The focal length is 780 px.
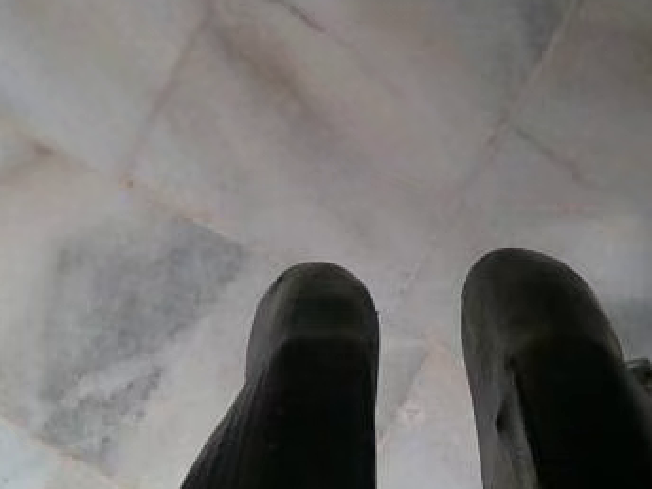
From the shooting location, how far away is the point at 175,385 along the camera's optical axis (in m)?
0.69

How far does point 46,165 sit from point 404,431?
400 mm

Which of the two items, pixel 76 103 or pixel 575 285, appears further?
pixel 76 103

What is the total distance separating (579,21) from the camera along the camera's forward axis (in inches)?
24.03

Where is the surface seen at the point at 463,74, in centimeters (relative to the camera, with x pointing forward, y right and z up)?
(63.1, 11.3, 13.9)

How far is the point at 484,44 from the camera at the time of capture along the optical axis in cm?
62.7

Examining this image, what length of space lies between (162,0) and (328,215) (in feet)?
0.79

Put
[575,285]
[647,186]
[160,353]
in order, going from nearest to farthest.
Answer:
1. [575,285]
2. [647,186]
3. [160,353]

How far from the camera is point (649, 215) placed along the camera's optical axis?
0.60m

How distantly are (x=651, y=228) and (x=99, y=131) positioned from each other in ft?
1.58

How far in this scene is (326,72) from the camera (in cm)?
65.7

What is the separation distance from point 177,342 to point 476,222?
0.925ft

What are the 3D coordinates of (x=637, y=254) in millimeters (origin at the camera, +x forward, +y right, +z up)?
(606, 250, -8)

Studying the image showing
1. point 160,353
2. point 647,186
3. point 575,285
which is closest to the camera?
point 575,285

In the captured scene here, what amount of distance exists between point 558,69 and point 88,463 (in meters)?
0.54

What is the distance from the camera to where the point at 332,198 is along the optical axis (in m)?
0.66

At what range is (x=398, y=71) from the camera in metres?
0.64

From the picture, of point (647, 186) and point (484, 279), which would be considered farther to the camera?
point (647, 186)

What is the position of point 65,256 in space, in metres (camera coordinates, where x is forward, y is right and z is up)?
(0.714, -0.236, -0.011)

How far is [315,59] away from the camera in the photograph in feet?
2.16

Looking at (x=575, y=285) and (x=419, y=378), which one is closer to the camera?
(x=575, y=285)

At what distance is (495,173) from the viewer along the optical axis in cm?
62.8

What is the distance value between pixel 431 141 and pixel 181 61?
231 mm
